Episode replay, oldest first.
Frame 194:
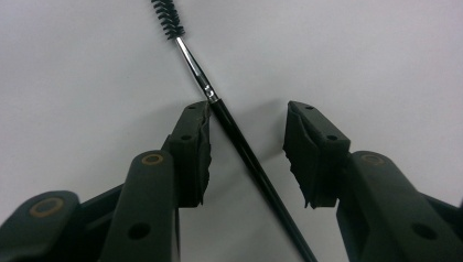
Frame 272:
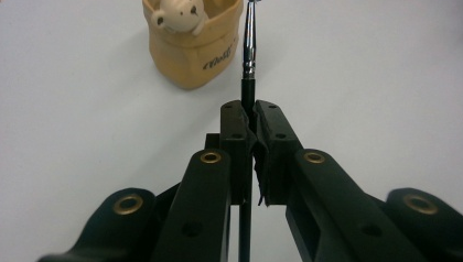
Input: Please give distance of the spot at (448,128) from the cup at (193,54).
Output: 26.2 centimetres
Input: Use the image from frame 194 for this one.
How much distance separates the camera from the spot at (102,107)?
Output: 10.9 centimetres
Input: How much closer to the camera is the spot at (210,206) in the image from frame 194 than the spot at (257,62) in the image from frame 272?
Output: 13.4 centimetres
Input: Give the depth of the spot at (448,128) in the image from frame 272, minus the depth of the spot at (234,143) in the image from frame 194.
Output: 12.5 centimetres
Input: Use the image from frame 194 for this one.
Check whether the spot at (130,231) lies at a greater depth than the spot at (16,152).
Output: no
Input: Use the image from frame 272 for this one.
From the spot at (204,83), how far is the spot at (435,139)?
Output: 23.4 centimetres
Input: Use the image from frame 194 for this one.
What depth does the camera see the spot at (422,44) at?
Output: 11.1 centimetres
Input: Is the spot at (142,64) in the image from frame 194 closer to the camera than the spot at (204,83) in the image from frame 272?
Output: yes
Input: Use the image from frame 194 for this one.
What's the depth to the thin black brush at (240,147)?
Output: 11.6 centimetres
